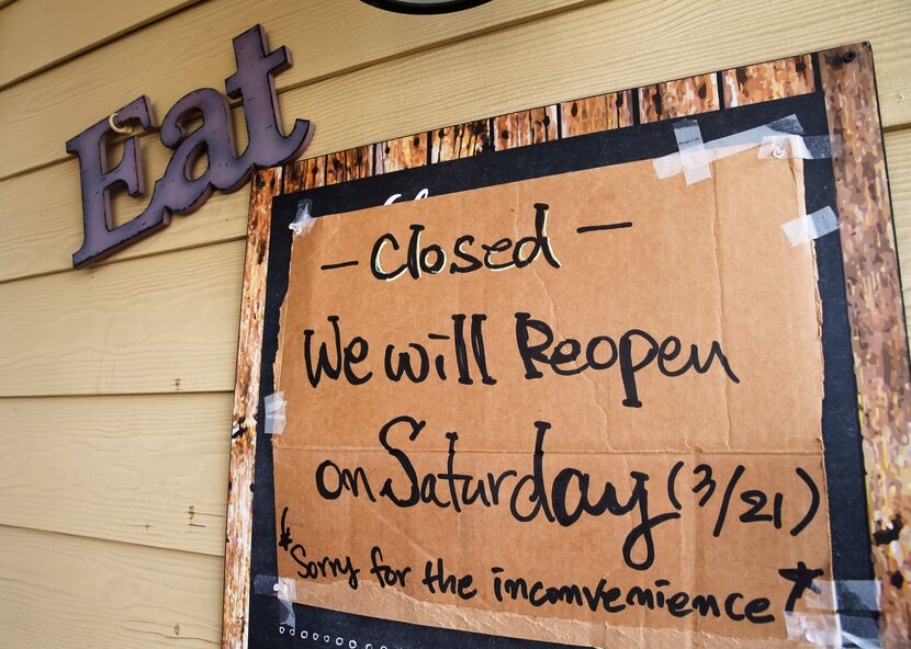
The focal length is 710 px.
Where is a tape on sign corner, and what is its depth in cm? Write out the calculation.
Position in the image: (716, 148)
Opposite edges: (654, 166), (799, 122)
Apparent span = √((799 - 654)² + (166 - 122)²) = 152 px
Real span ≈ 12.5 cm
Depth = focal length · real span / apparent span = 710 · 12.5 / 152 = 58.4 cm
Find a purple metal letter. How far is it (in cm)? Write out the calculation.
Position in the image: (186, 150)
Opposite edges: (74, 255), (289, 65)
Apparent span = √((289 - 74)² + (255 - 65)²) = 287 px
Real span ≈ 34.2 cm
Depth = focal length · real span / apparent span = 710 · 34.2 / 287 = 84.6 cm
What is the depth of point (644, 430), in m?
0.572
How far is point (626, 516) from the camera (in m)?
0.570
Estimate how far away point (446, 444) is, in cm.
63.7
